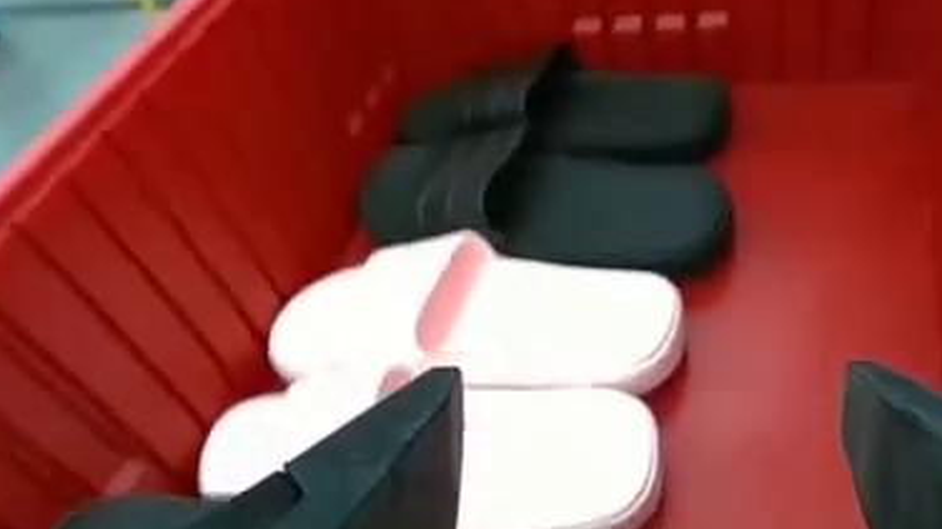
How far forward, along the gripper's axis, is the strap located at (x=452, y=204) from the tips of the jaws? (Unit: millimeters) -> 394 millimeters
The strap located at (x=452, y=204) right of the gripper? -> no
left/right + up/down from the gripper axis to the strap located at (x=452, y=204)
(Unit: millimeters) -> left by 91 millimeters and down by 93 millimeters
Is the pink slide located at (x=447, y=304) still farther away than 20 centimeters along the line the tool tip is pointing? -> yes
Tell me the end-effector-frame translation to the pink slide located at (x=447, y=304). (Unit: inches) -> left by 3.4 inches, down by 5.3 inches and forward by 13.0 inches
